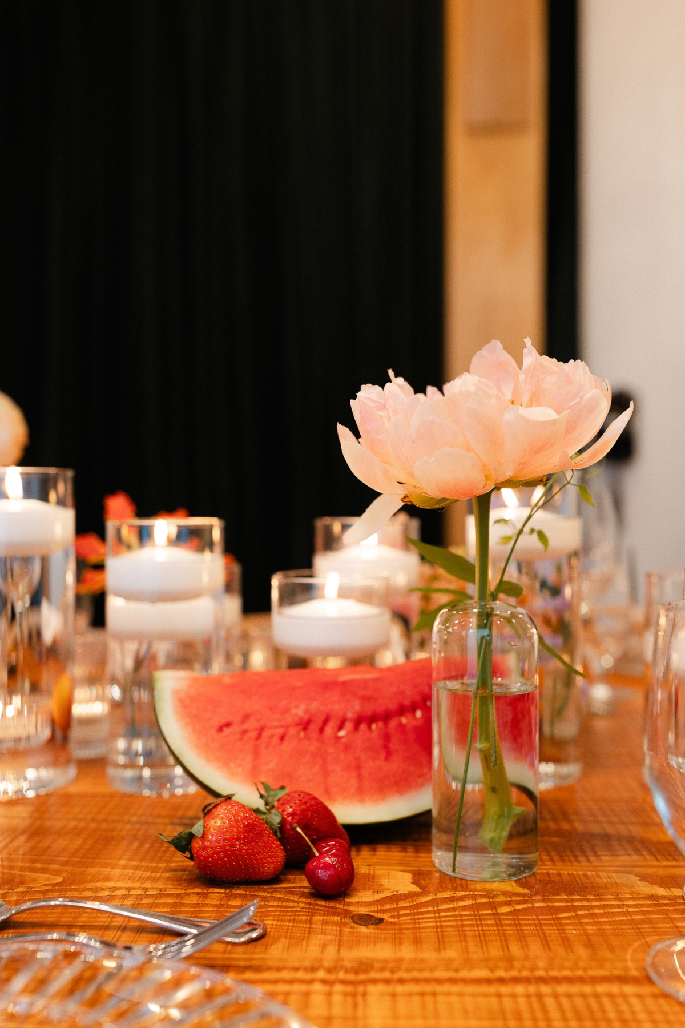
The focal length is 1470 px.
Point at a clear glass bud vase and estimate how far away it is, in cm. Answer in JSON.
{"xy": [486, 742], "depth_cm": 70.7}
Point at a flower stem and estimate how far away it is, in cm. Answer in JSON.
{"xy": [486, 709], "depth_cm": 70.8}
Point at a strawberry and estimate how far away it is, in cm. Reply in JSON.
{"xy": [231, 844], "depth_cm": 68.9}
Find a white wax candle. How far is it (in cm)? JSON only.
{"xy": [331, 628], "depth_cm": 84.4}
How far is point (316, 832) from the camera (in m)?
0.719
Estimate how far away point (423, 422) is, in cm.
66.0
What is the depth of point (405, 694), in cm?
81.4
